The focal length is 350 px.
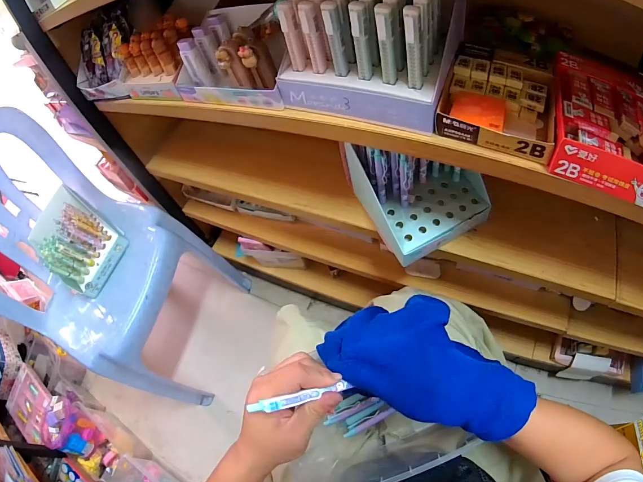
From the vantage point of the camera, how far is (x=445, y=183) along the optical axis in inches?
18.38

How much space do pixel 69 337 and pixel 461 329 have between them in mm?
760

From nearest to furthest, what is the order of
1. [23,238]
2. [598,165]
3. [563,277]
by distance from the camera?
[598,165] < [563,277] < [23,238]

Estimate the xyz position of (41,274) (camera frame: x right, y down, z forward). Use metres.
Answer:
(-0.724, 0.095, 0.679)

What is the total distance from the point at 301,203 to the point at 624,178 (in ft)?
1.53

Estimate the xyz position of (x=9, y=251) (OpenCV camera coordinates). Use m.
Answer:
(-0.787, 0.037, 0.610)

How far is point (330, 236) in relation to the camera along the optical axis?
28.83 inches

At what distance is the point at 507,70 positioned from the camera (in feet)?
0.96

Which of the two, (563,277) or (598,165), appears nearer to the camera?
(598,165)

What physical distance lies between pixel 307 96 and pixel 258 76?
73 mm

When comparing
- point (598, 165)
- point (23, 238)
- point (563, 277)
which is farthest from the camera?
point (23, 238)

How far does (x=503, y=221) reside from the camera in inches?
18.46

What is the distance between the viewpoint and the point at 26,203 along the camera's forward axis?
2.137 feet

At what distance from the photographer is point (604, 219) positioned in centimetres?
43.2

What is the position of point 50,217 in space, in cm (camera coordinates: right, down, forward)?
(-60.9, -4.6, 60.2)

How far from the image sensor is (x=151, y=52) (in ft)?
1.23

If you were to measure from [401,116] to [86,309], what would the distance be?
0.72 m

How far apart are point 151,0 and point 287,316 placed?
58.5 centimetres

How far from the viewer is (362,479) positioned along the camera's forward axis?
350 millimetres

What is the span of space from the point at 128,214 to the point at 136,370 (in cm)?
35.4

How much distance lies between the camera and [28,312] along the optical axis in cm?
65.6
